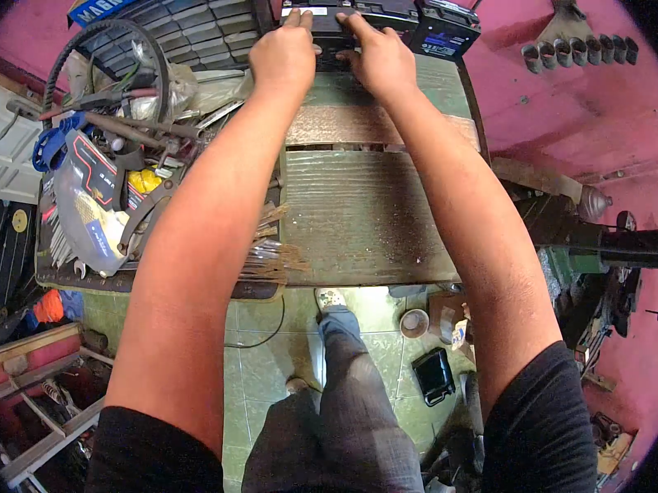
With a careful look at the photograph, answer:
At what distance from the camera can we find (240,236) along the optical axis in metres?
0.211

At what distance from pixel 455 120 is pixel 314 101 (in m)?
0.256

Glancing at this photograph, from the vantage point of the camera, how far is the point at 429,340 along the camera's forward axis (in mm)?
1135

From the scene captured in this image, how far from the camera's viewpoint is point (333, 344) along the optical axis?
850 millimetres

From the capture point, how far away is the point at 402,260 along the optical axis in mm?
371

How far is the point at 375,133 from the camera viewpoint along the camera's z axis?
370 millimetres

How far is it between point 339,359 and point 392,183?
1.881 feet

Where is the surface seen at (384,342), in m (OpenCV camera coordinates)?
(0.270, 0.465, 1.149)

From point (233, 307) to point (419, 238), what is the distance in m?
0.955

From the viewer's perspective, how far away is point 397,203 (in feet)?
1.229

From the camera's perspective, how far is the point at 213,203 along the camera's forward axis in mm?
185

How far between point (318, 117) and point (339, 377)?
0.639 metres

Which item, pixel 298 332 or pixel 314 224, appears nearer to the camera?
pixel 314 224

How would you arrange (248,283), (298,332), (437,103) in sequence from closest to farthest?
(248,283) → (437,103) → (298,332)

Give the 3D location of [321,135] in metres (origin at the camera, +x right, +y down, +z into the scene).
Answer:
(-0.011, -0.170, 0.365)

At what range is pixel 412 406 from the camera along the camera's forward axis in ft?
3.722

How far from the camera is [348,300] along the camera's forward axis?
44.54 inches

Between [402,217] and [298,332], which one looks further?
[298,332]

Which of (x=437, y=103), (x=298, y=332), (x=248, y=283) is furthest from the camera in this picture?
(x=298, y=332)

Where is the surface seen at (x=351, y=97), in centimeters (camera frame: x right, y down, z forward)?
(4.0, -24.2, 36.1)

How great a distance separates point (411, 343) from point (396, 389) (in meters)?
0.269

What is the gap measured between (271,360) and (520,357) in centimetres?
114.6
